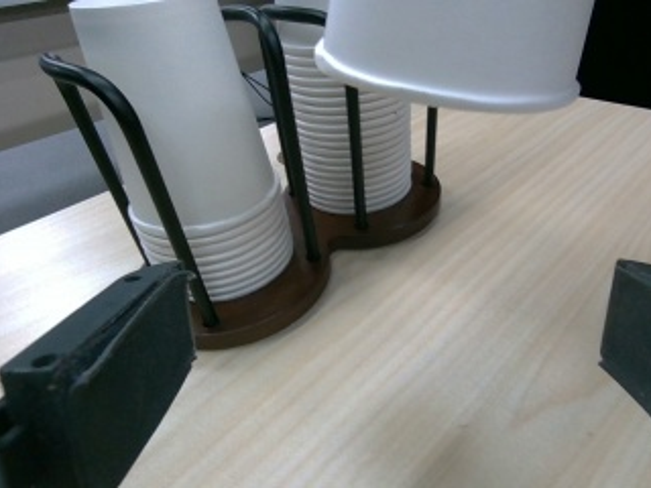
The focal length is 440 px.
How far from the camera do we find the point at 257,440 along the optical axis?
0.174 m

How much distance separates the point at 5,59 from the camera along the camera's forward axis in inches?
49.19

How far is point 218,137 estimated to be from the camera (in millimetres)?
187

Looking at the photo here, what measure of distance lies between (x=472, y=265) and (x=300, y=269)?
94 mm

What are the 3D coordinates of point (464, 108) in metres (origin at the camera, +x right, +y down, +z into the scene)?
(0.033, -0.032, 0.102)

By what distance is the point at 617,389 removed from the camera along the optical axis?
168 mm

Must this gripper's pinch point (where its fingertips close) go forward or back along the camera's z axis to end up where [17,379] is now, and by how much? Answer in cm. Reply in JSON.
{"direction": "back", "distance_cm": 5.5}

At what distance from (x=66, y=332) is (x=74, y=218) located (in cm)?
30.4

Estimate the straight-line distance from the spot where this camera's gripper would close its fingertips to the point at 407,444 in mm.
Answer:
86

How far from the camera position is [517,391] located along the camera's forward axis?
17.4cm

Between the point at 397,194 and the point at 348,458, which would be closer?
the point at 348,458

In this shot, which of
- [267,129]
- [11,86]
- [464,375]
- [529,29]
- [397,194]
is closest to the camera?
[529,29]

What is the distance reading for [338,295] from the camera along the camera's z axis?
232mm

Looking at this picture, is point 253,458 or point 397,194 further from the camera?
point 397,194

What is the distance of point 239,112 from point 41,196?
1.872 m

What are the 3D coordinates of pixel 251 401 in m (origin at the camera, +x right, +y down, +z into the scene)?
(-0.031, 0.066, 0.189)

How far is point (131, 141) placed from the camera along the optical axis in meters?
0.155

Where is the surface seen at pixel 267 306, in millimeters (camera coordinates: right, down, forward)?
(-28, 30, 218)

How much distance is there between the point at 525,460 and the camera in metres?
0.152

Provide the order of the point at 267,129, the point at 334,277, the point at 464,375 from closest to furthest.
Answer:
1. the point at 464,375
2. the point at 334,277
3. the point at 267,129

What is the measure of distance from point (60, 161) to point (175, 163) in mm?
2114

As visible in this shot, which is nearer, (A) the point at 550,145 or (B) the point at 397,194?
(B) the point at 397,194

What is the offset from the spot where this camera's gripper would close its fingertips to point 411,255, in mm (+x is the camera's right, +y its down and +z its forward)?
(31, -1, 138)

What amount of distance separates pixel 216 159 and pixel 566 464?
0.178 meters

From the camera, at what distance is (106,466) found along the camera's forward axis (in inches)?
2.57

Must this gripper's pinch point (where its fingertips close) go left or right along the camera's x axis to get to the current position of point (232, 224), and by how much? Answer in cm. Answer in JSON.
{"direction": "left", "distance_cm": 6.0}

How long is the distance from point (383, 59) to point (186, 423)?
0.159 m
